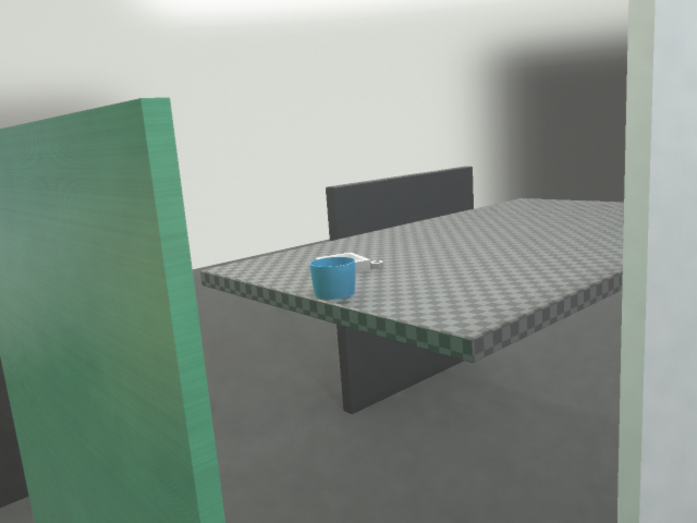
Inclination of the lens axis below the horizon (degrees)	12°
